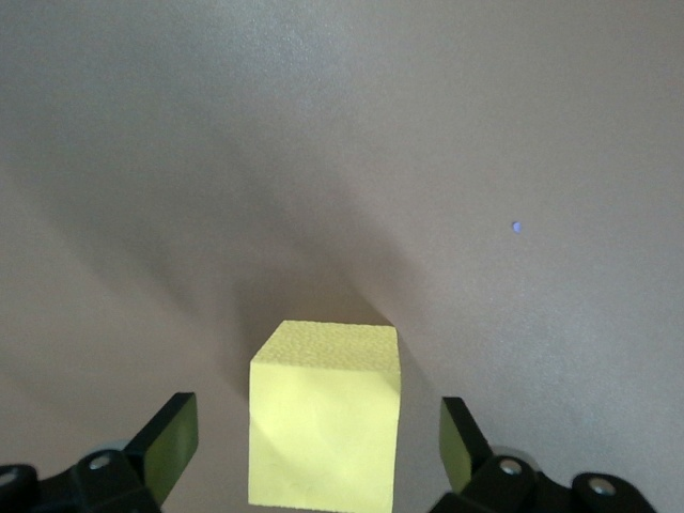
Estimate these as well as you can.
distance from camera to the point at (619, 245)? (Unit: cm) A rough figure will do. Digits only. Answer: 20
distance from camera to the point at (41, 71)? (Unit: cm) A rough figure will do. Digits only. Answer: 21
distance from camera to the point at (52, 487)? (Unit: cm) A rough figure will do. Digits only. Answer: 10
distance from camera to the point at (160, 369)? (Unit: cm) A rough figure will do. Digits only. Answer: 23
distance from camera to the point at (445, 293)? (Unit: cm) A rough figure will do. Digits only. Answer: 21
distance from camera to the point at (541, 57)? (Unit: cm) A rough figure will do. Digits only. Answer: 19
